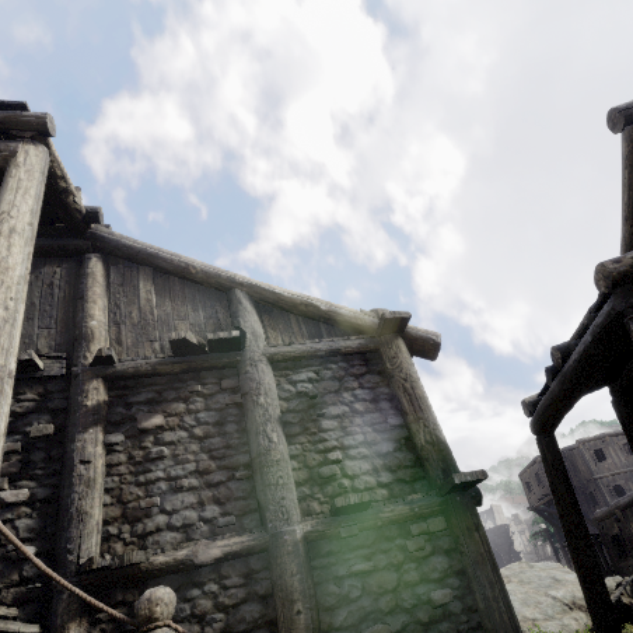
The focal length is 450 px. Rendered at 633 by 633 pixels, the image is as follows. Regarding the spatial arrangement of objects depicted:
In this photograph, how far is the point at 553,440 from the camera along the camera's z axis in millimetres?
8843

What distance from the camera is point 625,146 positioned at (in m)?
7.77

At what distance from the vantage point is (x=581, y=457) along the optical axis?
3011cm

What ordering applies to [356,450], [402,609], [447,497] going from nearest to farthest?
1. [402,609]
2. [447,497]
3. [356,450]

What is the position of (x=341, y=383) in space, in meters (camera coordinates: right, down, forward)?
(0.42, 1.12, 7.24)

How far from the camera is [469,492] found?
19.9 feet

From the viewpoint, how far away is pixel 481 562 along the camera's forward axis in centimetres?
540

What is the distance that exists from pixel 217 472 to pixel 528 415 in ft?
22.6

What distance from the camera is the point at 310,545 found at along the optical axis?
556 cm

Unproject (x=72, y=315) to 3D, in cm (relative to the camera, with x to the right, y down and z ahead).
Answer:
(-386, 5, 768)

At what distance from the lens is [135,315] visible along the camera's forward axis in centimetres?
781

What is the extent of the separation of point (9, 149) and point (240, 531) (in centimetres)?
575

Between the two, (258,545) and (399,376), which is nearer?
(258,545)

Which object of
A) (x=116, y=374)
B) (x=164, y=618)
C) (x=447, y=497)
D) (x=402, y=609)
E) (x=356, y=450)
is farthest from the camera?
(x=116, y=374)

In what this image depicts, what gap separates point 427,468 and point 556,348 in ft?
11.4

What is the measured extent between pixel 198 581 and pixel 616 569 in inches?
768

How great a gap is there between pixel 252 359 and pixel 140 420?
1.82 metres

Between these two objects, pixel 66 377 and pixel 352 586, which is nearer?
pixel 352 586

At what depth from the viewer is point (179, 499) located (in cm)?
590

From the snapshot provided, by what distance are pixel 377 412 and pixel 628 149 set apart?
6432 millimetres

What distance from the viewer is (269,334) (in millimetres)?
7807

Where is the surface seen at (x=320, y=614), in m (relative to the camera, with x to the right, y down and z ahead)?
(0.04, 3.59, 5.06)

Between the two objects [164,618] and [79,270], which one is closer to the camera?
[164,618]
